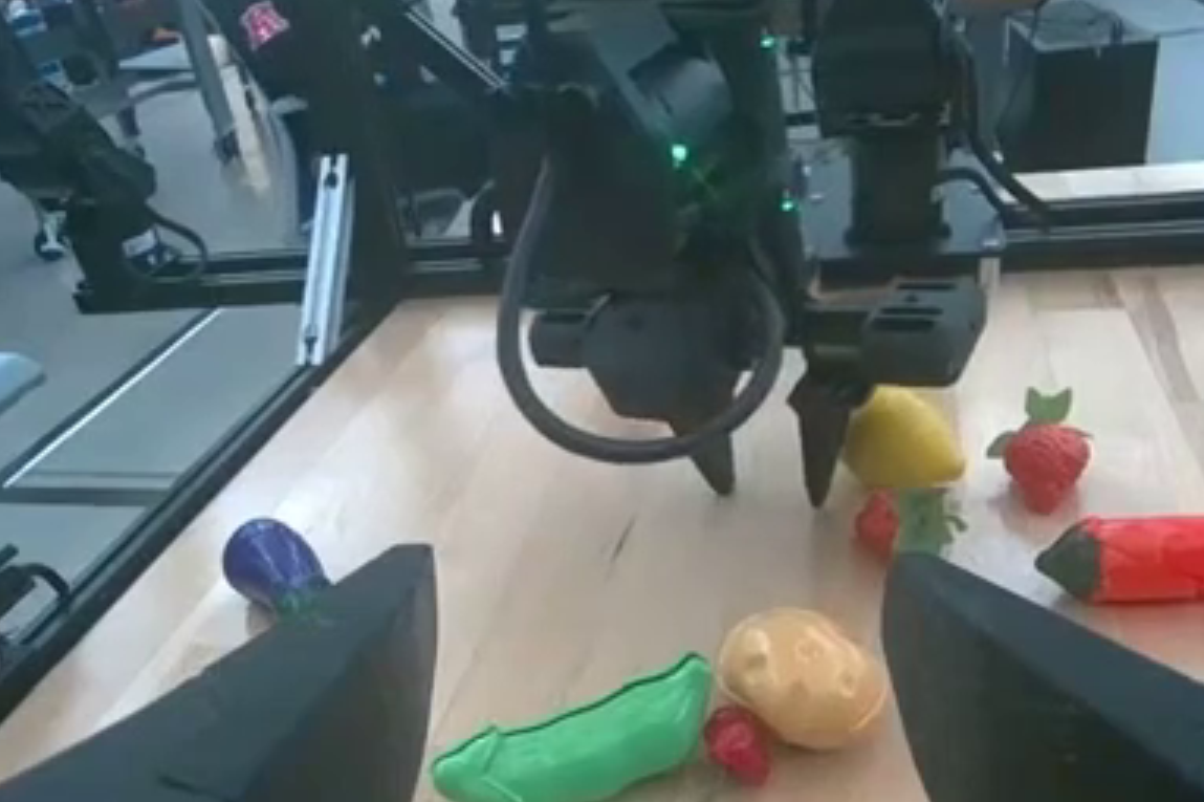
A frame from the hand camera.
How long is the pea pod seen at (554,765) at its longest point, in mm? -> ~86 mm
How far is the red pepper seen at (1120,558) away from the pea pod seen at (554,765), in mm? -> ~211 mm
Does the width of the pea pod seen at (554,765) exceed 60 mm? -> no
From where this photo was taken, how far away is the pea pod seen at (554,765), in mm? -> ~314 mm
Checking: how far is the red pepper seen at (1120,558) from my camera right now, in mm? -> ~355 mm
